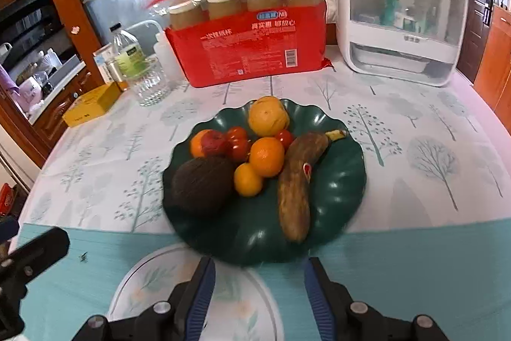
1. To bring the red fruit near column 215, row 145 to the browned banana, should the robot move it toward the left or the right side of the image?
right
2. Would a finger opening of 0.018 metres be wide enough for the red fruit near column 215, row 145? (Y/N)
N
3. With the smaller red tomato near column 236, row 133 as the fixed target, is the green plate near column 244, row 235 moved down or up in the image?
up
4. Relative to the photo, should the red fruit near column 215, row 145 be pushed down or up so it arrives at the green plate near column 244, row 235?
down
5. To reach the browned banana, which vertical direction in the picture must the green plate near column 244, row 235 travel?
up
